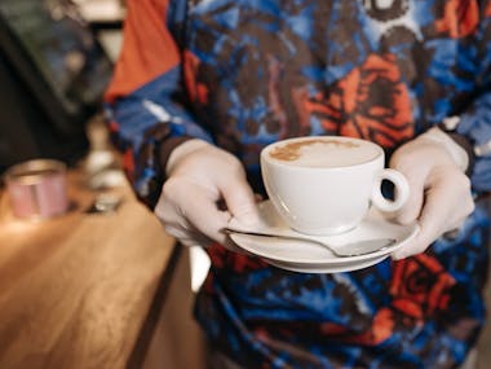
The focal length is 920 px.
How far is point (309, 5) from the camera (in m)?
0.866
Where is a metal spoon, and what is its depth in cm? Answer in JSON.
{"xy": [334, 249], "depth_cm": 72.3}
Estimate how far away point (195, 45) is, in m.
0.884
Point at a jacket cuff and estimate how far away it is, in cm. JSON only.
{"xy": [454, 144], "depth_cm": 84.2}
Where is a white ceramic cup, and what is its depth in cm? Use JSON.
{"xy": [328, 181], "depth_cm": 73.3}
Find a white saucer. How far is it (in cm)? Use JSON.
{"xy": [315, 251], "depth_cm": 73.5}
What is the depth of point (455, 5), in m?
0.865
